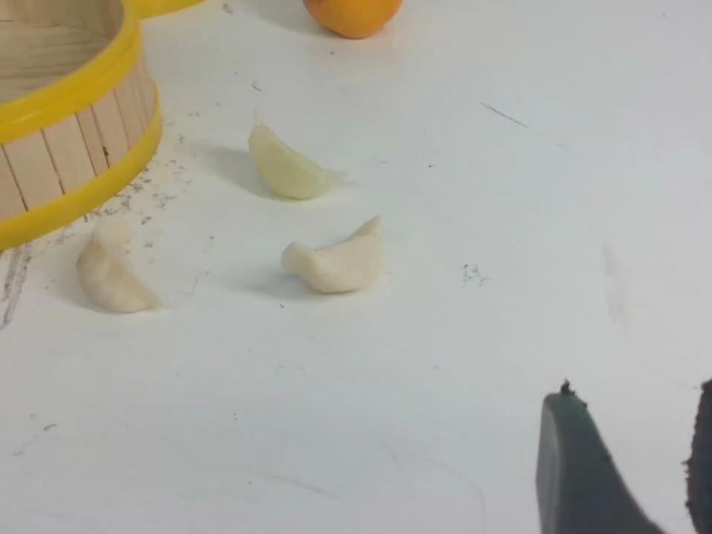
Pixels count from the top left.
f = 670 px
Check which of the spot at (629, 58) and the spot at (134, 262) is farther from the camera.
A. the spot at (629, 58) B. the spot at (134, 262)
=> A
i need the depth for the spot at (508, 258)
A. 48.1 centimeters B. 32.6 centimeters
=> B
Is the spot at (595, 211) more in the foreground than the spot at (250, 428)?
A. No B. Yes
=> A
